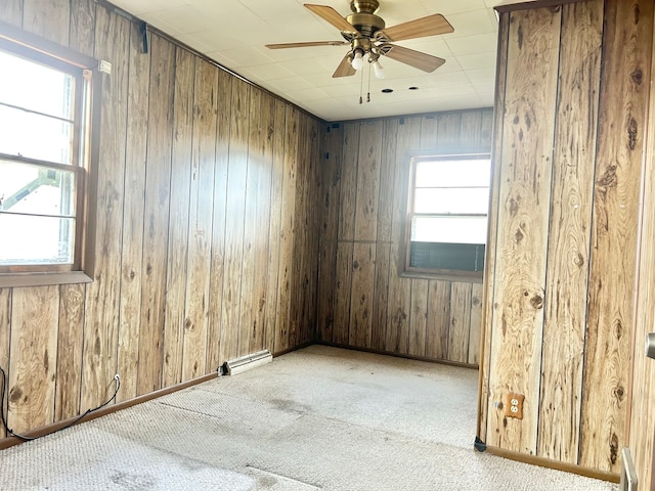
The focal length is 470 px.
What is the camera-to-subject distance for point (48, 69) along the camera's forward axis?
2766mm

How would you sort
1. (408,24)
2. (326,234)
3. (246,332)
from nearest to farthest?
1. (408,24)
2. (246,332)
3. (326,234)

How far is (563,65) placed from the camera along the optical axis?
2.68 m

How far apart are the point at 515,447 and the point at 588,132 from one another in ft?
6.09

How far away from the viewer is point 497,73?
9.24ft

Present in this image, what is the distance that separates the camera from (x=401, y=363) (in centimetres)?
494

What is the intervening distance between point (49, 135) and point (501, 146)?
270 centimetres

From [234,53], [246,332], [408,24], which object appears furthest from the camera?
[246,332]

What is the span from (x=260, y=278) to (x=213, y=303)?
28.6 inches

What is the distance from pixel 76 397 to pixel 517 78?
332cm

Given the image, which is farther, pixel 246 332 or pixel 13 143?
pixel 246 332

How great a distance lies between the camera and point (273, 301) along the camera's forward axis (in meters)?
4.96

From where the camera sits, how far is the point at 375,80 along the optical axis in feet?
13.8

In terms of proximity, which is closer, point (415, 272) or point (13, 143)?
point (13, 143)

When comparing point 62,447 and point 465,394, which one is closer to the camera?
point 62,447

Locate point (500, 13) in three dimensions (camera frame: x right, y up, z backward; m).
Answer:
(1.04, 1.38, -2.80)

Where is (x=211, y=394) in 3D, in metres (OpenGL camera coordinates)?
(-0.91, -1.16, -3.67)

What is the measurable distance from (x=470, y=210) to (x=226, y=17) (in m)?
3.09

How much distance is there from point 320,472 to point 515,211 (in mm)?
1836

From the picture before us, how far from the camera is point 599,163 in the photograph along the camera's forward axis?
103 inches

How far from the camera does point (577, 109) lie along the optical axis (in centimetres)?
265

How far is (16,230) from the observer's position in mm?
2623

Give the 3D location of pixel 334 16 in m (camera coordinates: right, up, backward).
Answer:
(0.04, 1.24, -2.56)
